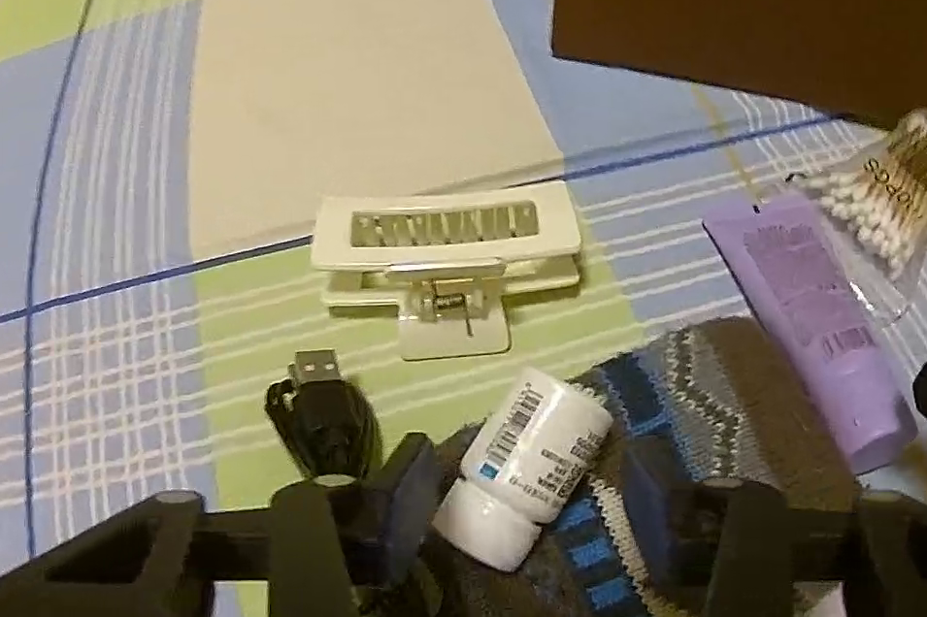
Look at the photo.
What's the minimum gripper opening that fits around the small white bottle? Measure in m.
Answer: approx. 0.026m
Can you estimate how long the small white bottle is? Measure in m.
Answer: approx. 0.048m
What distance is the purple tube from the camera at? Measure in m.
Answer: approx. 0.238m
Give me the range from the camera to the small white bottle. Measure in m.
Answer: approx. 0.166m
